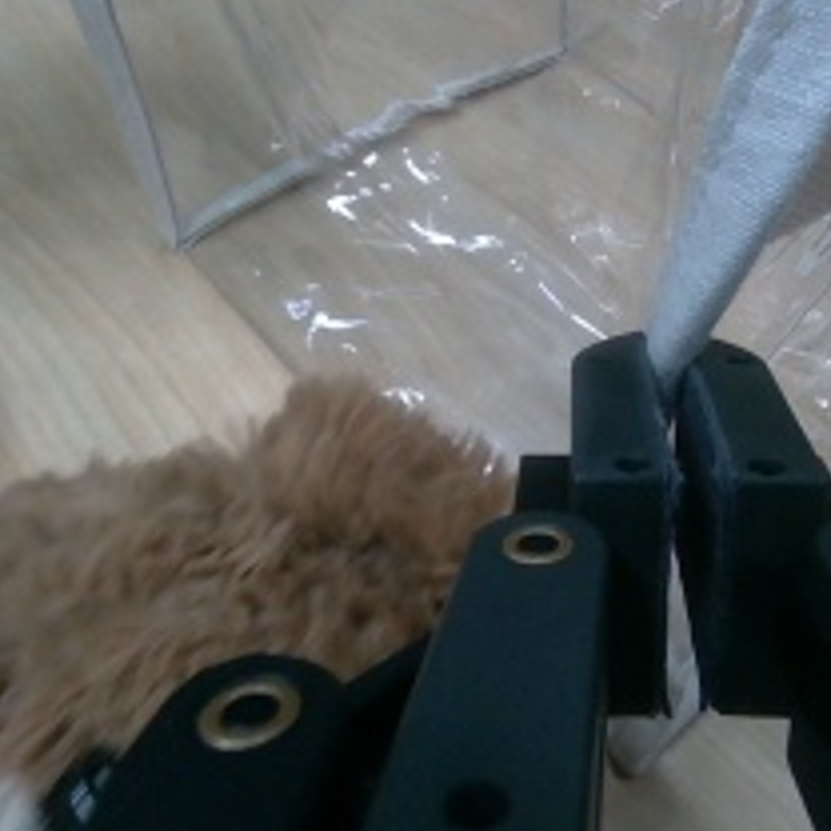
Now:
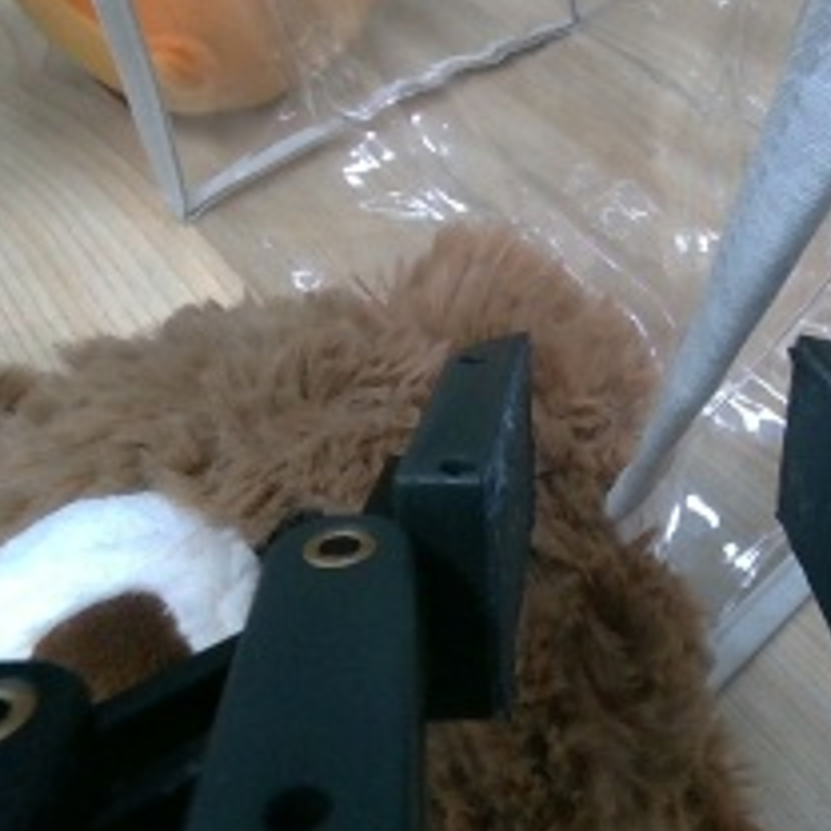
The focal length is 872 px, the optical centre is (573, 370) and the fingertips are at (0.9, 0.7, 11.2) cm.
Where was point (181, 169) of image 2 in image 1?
[173, 198]
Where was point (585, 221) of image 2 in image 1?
[563, 248]
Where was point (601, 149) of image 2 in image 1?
[584, 178]
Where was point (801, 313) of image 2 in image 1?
[781, 341]
